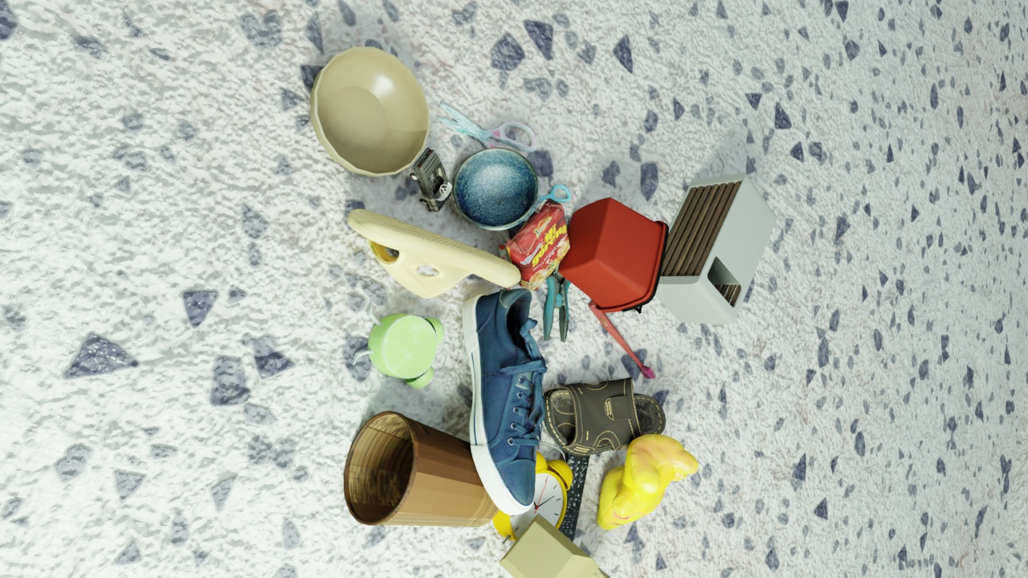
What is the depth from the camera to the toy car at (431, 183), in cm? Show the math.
Edge pixels: (420, 155), (442, 207)
Actual size across the line of sight ≈ 7.2 cm
Apparent size = √((442 − 420)² + (207 − 155)²) = 56 px
Focal length ≈ 740 px
Distance from the camera = focal length × actual size ÷ apparent size = 740 × 7.2 ÷ 56 = 95.1 cm
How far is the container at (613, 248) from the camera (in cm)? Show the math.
Edge pixels: (626, 206), (602, 310)
Actual size across the line of sight ≈ 16.4 cm
Apparent size = √((626 − 602)² + (310 − 206)²) = 107 px
Distance from the camera = focal length × actual size ÷ apparent size = 740 × 16.4 ÷ 107 = 113.4 cm
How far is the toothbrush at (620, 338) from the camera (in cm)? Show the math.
Edge pixels: (589, 303), (653, 379)
Actual size across the line of sight ≈ 16.1 cm
Apparent size = √((653 − 589)² + (379 − 303)²) = 99 px
Distance from the camera = focal length × actual size ÷ apparent size = 740 × 16.1 ÷ 99 = 120.3 cm
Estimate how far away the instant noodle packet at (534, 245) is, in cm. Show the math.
Edge pixels: (510, 262), (564, 210)
Actual size across the line of sight ≈ 10.4 cm
Apparent size = √((564 − 510)² + (262 − 210)²) = 75 px
Distance from the camera = focal length × actual size ÷ apparent size = 740 × 10.4 ÷ 75 = 102.6 cm
